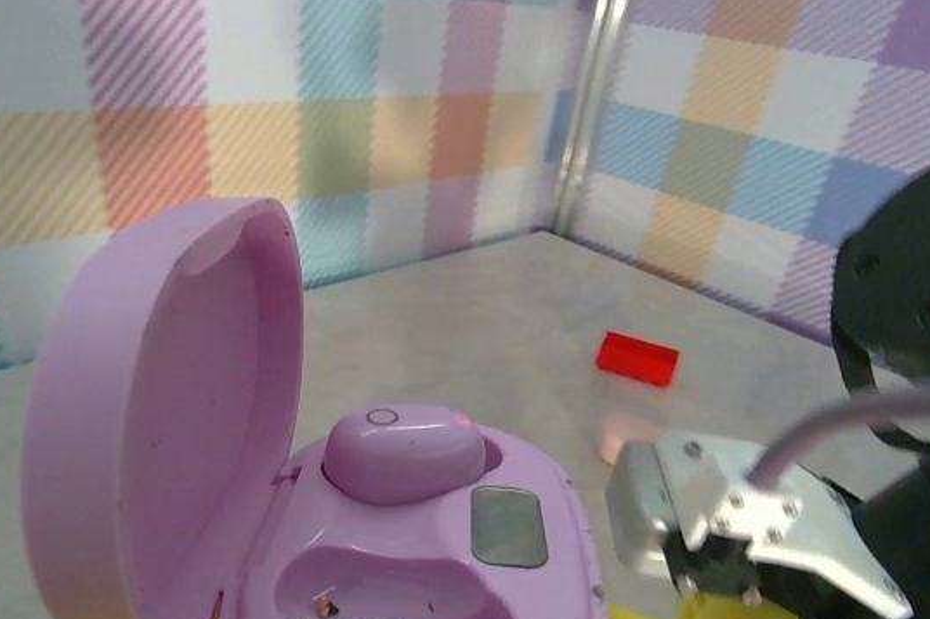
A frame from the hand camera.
Estimate the distance that separates the lilac charging case at (176, 519) and the pink earbud at (399, 455). I need it in cm. -> Approximately 2.6 centimeters
Please report the distance between the lens and the pink earbud. I need it in cm. -> Approximately 8.2 centimeters
Give me the depth of the lilac charging case. I need it in cm. -> Approximately 7.6 centimeters
